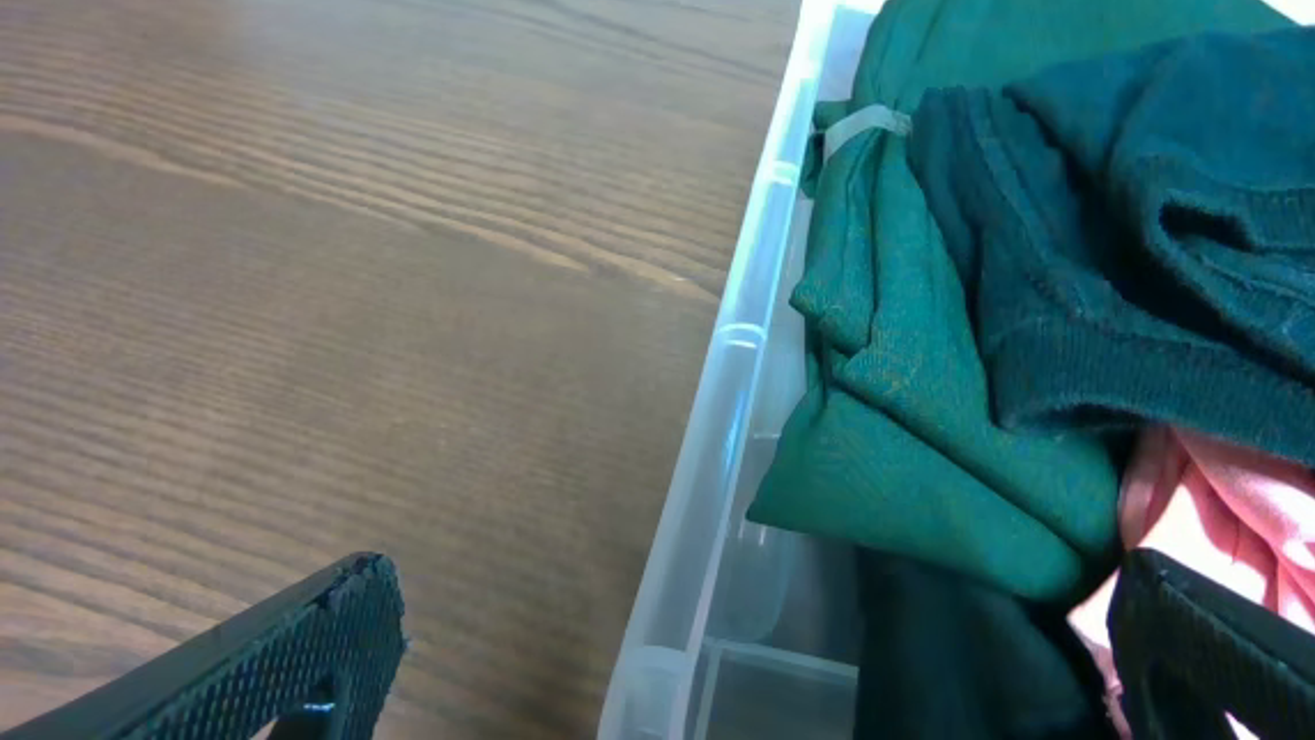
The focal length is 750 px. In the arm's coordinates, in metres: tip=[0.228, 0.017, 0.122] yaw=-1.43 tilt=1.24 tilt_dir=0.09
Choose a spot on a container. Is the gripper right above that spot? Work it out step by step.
Container: at (739, 656)
Spot straight below the gripper: (721, 626)
Gap right in the image ≈ 0.023 m
Gap up in the image ≈ 0.043 m (measured parallel to the ground, though from here the point appears below the landing spot)
Image right, in the arm's axes = (cos(yaw), sin(yaw)) = (cos(-1.43), sin(-1.43)) = (0.140, -0.990)
Image up, in the arm's axes = (-sin(yaw), cos(yaw)) = (0.990, 0.140)
Move = gap right × image right + gap up × image up = 0.023 × (0.140, -0.990) + 0.043 × (0.990, 0.140) = (0.046, -0.017) m
Goal = tip + move = (0.228, 0.017) + (0.046, -0.017) = (0.274, 0.000) m
Distance to move = √(0.046² + (-0.017)²) = 0.049 m
Lined up (within 0.02 m)? 0.049 ≥ 0.02, so no
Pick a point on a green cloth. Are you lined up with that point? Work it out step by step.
Green cloth: at (902, 476)
Spot straight below the gripper: (721, 626)
Gap right in the image ≈ 0.040 m
Gap up in the image ≈ 0.043 m
Image right, in the arm's axes = (cos(yaw), sin(yaw)) = (cos(-1.43), sin(-1.43)) = (0.140, -0.990)
Image up, in the arm's axes = (-sin(yaw), cos(yaw)) = (0.990, 0.140)
Move = gap right × image right + gap up × image up = 0.040 × (0.140, -0.990) + 0.043 × (0.990, 0.140) = (0.048, -0.034) m
Goal = tip + move = (0.228, 0.017) + (0.048, -0.034) = (0.276, -0.017) m
Distance to move = √(0.048² + (-0.034)²) = 0.059 m
Lined up (within 0.02 m)? 0.059 ≥ 0.02, so no
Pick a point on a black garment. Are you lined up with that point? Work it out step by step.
Black garment: at (978, 672)
Spot straight below the gripper: (721, 626)
Gap right in the image ≈ 0.064 m
Gap up in the image ≈ 0.016 m (measured parallel to the ground, though from here the point appears below the landing spot)
Image right, in the arm's axes = (cos(yaw), sin(yaw)) = (cos(-1.43), sin(-1.43)) = (0.140, -0.990)
Image up, in the arm's axes = (-sin(yaw), cos(yaw)) = (0.990, 0.140)
Move = gap right × image right + gap up × image up = 0.064 × (0.140, -0.990) + 0.016 × (0.990, 0.140) = (0.025, -0.061) m
Goal = tip + move = (0.228, 0.017) + (0.025, -0.061) = (0.253, -0.044) m
Distance to move = √(0.025² + (-0.061)²) = 0.066 m
Lined up (within 0.02 m)? 0.066 ≥ 0.02, so no
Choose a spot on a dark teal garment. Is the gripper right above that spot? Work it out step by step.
Dark teal garment: at (1208, 185)
Spot straight below the gripper: (721, 626)
Gap right in the image ≈ 0.079 m
Gap up in the image ≈ 0.069 m
Image right, in the arm's axes = (cos(yaw), sin(yaw)) = (cos(-1.43), sin(-1.43)) = (0.140, -0.990)
Image up, in the arm's axes = (-sin(yaw), cos(yaw)) = (0.990, 0.140)
Move = gap right × image right + gap up × image up = 0.079 × (0.140, -0.990) + 0.069 × (0.990, 0.140) = (0.079, -0.069) m
Goal = tip + move = (0.228, 0.017) + (0.079, -0.069) = (0.307, -0.052) m
Distance to move = √(0.079² + (-0.069)²) = 0.105 m
Lined up (within 0.02 m)? 0.105 ≥ 0.02, so no
